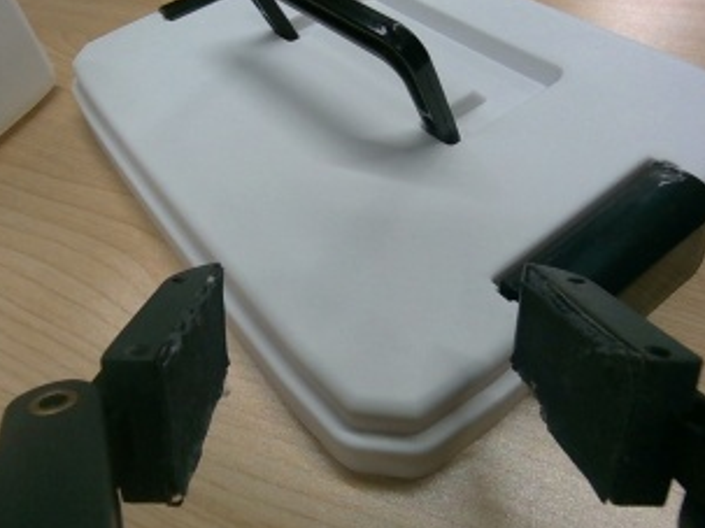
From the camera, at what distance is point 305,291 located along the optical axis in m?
0.14

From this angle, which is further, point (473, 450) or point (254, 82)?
point (254, 82)

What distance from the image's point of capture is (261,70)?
0.665 ft

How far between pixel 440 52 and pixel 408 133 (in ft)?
0.21

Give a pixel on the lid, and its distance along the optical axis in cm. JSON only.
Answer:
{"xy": [359, 201], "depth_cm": 15.4}

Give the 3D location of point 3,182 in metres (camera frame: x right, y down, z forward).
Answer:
(-0.155, -0.036, 0.216)

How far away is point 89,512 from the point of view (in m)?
0.05

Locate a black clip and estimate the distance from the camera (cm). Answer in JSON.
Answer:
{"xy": [638, 229], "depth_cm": 14.1}

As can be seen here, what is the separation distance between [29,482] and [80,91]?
8.46 inches

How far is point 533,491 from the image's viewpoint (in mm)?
129

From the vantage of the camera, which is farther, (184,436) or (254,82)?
(254,82)

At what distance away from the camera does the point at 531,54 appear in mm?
195

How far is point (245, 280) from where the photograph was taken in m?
0.14

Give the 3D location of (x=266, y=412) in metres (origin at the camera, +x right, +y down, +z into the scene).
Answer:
(-0.025, 0.044, 0.146)

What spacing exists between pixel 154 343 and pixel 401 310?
7.2 cm

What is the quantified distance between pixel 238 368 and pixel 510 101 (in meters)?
0.13

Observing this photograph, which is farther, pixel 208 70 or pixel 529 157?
pixel 208 70

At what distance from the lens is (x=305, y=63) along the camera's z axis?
0.20 meters

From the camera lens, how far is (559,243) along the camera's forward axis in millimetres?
140
